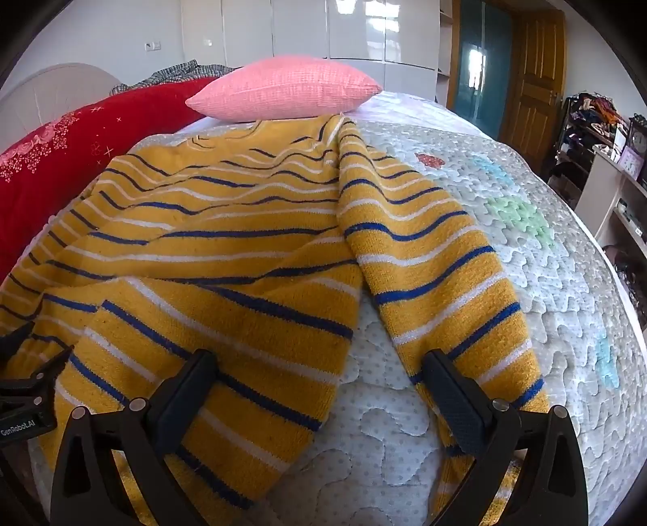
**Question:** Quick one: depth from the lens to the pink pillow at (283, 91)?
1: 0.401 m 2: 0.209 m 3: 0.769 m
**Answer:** 1: 0.401 m

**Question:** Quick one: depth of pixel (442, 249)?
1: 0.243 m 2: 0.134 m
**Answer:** 2: 0.134 m

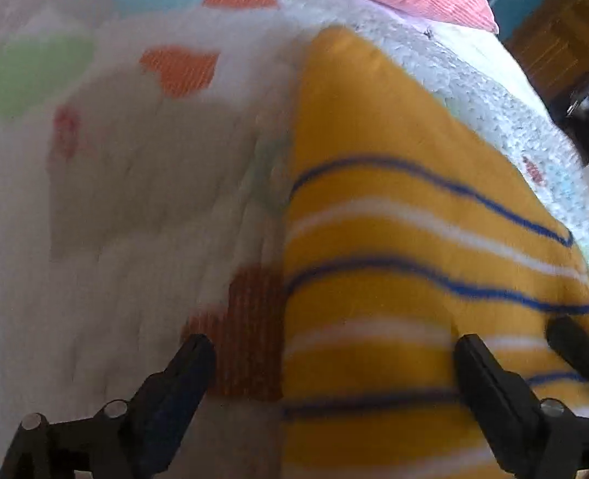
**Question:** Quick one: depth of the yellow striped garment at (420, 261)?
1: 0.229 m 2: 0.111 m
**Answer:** 2: 0.111 m

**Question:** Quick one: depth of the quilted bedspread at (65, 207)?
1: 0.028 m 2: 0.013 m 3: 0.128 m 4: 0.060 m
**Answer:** 3: 0.128 m

